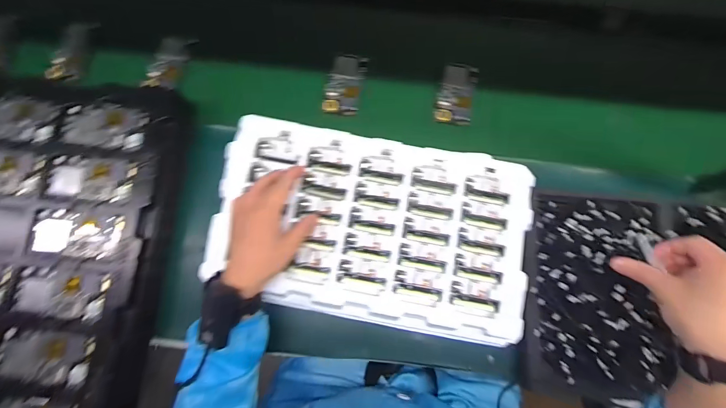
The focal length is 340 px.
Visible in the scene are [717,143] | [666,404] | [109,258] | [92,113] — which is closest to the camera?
[666,404]

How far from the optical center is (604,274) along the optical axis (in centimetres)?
45.2

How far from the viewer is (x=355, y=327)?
1.669 feet

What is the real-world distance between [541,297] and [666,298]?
0.475ft

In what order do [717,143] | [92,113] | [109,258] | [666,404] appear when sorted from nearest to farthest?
[666,404] → [109,258] → [92,113] → [717,143]

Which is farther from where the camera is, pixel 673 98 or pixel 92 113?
pixel 673 98

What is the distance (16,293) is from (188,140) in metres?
0.314

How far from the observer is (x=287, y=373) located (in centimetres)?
64.4

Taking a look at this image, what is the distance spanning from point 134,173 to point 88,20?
36.6 cm

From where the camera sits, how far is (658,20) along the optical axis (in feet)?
2.179

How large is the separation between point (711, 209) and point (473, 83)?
0.414 m

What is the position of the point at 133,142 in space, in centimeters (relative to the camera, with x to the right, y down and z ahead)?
(-35.8, -9.7, 52.5)

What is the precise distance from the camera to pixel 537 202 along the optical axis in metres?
0.538

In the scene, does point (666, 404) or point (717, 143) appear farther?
point (717, 143)

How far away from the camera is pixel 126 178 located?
1.642 feet

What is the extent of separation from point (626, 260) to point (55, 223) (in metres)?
0.771

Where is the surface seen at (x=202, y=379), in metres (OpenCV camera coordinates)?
(-0.188, 0.205, 0.394)

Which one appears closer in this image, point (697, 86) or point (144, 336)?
point (144, 336)

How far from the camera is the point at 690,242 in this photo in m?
0.375

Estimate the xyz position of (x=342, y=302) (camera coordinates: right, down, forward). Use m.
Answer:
(-0.027, 0.130, 0.444)

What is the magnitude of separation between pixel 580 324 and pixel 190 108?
675 mm

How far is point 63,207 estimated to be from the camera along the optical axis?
1.663 ft

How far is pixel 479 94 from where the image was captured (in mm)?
634
